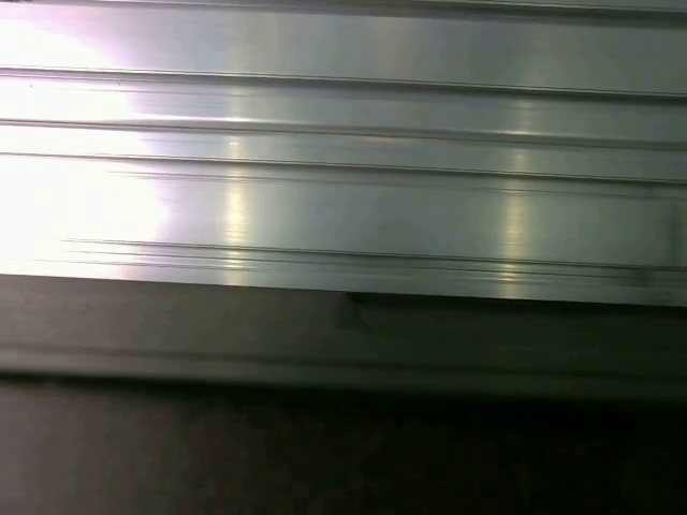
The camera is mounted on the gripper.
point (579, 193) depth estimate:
19.7 centimeters
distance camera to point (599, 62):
19.5 centimeters
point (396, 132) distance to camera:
19.8 centimeters
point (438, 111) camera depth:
19.7 centimeters
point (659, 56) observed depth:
19.5 centimeters
